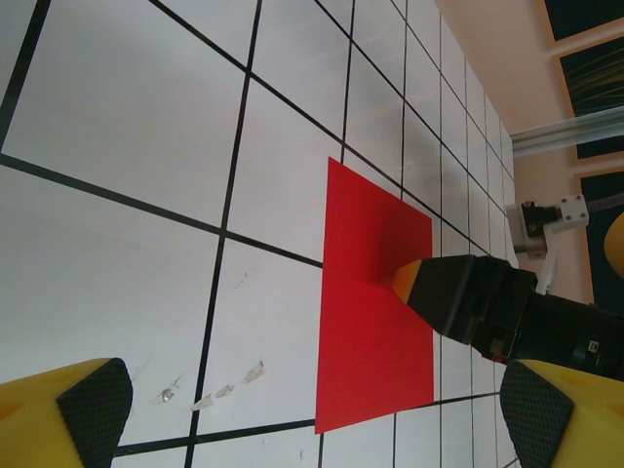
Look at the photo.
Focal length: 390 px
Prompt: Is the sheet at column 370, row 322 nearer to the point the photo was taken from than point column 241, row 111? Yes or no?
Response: No

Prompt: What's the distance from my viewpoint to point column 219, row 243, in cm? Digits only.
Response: 20.1

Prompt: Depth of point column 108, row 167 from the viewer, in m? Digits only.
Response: 0.160

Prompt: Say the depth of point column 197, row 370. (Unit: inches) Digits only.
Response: 7.2

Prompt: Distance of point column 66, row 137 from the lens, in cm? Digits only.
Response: 14.9

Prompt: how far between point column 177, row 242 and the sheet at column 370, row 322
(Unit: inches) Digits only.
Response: 7.1

